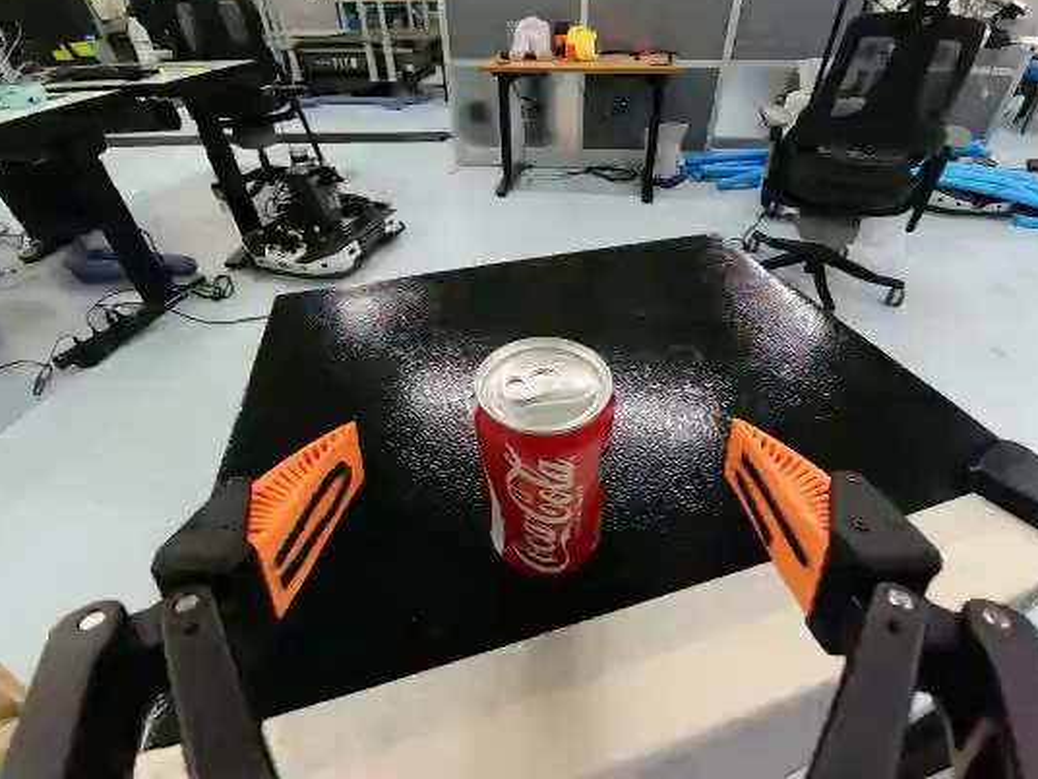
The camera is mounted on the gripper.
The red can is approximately 5 centimeters in width.
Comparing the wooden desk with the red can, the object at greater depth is the wooden desk.
